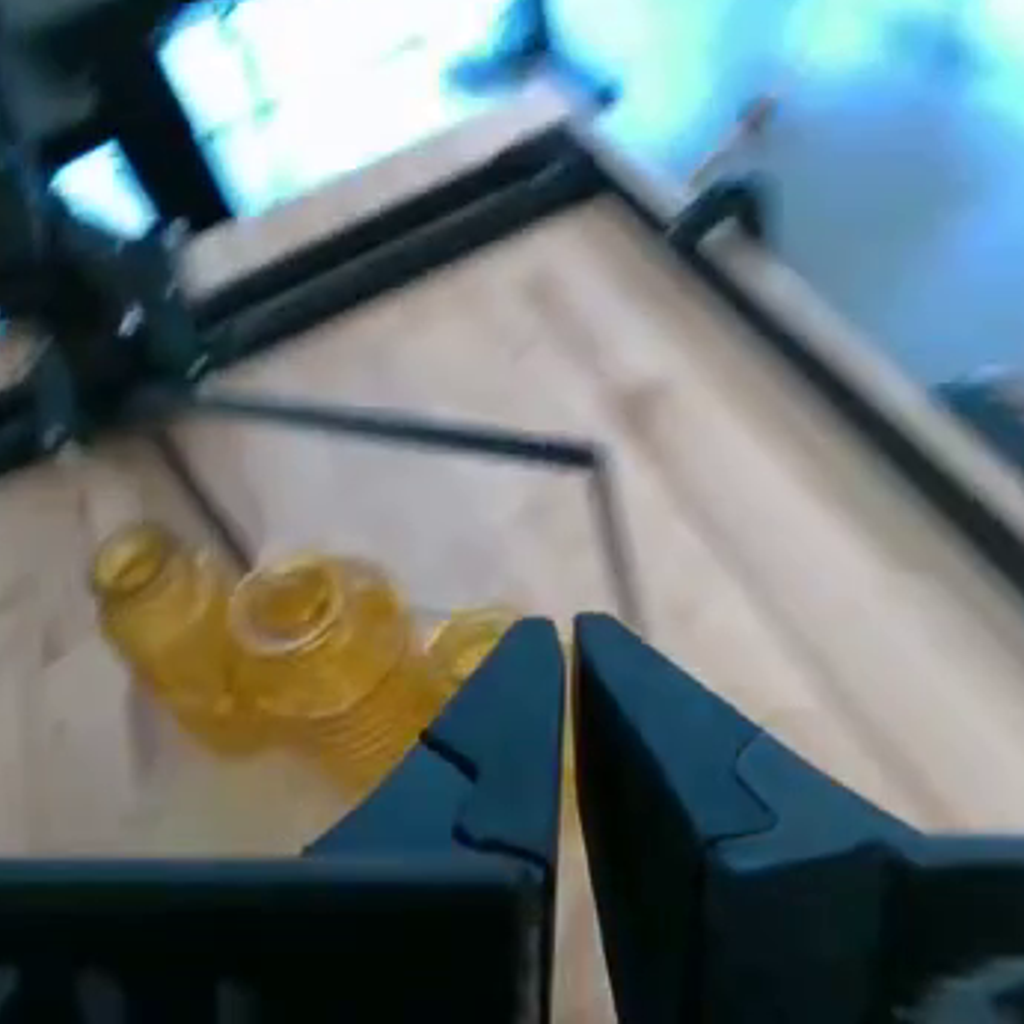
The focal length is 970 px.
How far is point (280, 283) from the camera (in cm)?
72.9
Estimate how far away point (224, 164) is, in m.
0.929
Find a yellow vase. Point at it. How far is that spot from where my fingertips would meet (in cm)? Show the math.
Where the fingertips would meet: pixel (564, 652), depth ≈ 10.9 cm
Yellow vase: pixel (164, 580), depth ≈ 36.4 cm
Ahead = object depth - fingertip depth = 36.4 - 10.9 = 25.5 cm
Right of the fingertips ≈ -12.6 cm
Down from the fingertips ≈ 1.6 cm
Total distance = sqrt(ahead^2 + right^2 + down^2) = sqrt(25.5^2 + (-12.6)^2 + 1.6^2) = 28.5 cm
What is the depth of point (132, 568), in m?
0.370
